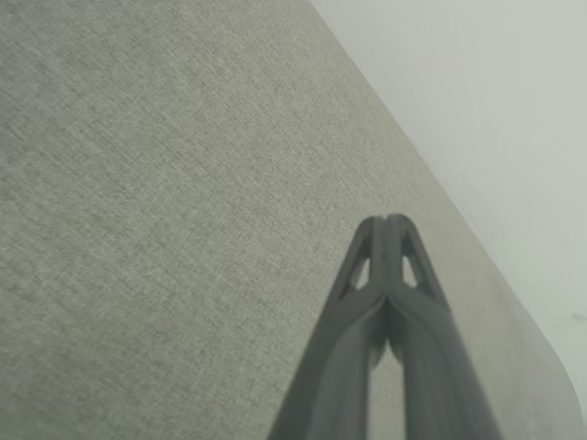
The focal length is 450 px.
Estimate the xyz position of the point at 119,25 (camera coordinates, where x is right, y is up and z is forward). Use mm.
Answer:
(-78, 90, 225)

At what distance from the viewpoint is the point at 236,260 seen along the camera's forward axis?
0.730ft

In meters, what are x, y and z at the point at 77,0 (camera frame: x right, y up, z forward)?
(-0.091, 0.095, 0.213)

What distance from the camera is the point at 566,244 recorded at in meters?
0.71

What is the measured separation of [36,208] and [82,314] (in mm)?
39

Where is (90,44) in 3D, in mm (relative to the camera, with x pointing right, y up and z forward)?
(-84, 75, 210)

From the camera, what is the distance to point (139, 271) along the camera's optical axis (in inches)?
7.49

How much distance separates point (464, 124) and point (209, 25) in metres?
0.47

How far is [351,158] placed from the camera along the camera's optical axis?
0.33 metres

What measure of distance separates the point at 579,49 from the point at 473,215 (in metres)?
0.32

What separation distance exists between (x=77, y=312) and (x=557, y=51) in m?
0.60

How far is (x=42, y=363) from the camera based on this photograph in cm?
16.1

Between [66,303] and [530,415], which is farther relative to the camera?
[530,415]

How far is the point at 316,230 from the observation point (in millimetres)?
271

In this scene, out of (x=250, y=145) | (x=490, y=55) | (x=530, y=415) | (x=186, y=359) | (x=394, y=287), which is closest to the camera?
(x=394, y=287)

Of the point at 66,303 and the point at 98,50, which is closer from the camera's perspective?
the point at 66,303

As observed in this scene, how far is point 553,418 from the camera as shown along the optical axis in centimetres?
44.6

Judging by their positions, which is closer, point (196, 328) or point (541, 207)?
point (196, 328)

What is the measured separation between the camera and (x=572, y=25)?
0.50 m

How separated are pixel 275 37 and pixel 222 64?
7.2cm

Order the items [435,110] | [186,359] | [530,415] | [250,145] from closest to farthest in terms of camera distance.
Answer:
[186,359]
[250,145]
[530,415]
[435,110]

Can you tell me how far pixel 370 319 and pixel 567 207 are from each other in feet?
2.40

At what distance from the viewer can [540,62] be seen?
0.54m
